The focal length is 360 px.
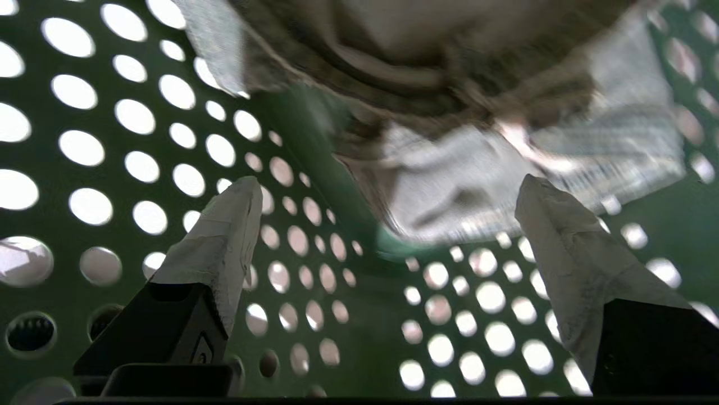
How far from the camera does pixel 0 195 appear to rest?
139 millimetres

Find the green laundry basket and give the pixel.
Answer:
(84, 168)

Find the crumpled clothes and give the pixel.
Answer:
(466, 168)
